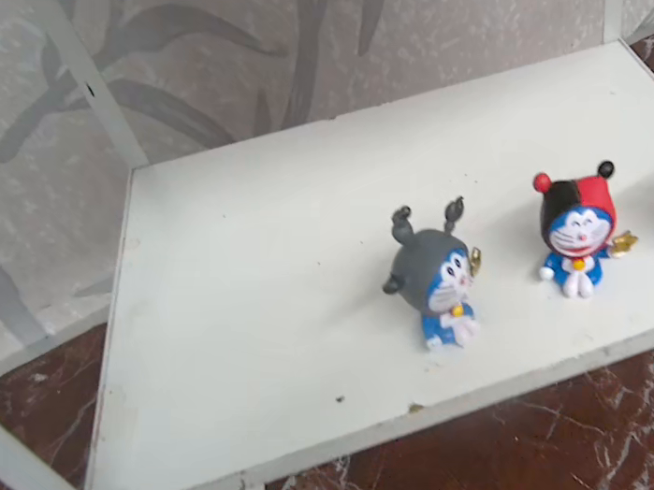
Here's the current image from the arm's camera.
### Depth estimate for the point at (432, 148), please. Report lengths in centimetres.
33.4 centimeters

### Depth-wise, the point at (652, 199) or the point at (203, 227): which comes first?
The point at (652, 199)

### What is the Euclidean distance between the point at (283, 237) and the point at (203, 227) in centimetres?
4.4 centimeters

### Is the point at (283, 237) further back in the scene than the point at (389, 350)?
Yes

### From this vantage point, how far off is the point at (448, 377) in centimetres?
23.3 centimeters

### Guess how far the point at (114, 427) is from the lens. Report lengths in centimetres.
26.5 centimeters

